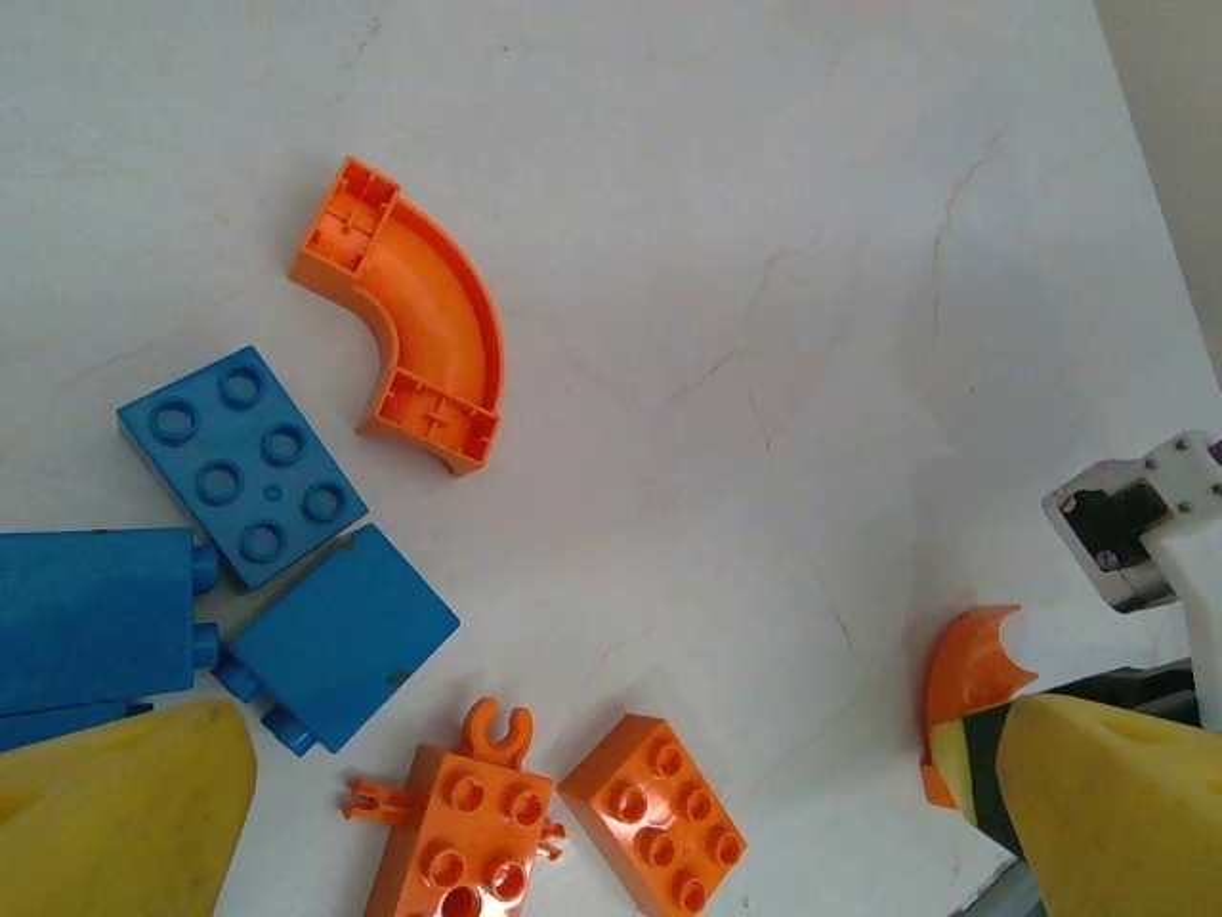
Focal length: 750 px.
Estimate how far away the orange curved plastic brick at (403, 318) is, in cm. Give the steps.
Real size ≈ 8.4 cm
Opposite edges: (338, 174), (473, 469)
Apparent size = √((473 - 338)² + (469 - 174)²) = 324 px
Distance = focal length × real size / apparent size = 750 × 8.4 / 324 = 19.4 cm
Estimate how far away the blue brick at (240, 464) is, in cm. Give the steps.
Real size ≈ 4.7 cm
Opposite edges: (182, 380), (304, 555)
Apparent size = √((304 - 182)² + (555 - 380)²) = 213 px
Distance = focal length × real size / apparent size = 750 × 4.7 / 213 = 16.5 cm
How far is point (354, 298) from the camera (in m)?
0.200
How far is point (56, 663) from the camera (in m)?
0.133
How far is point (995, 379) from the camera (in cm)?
37.3
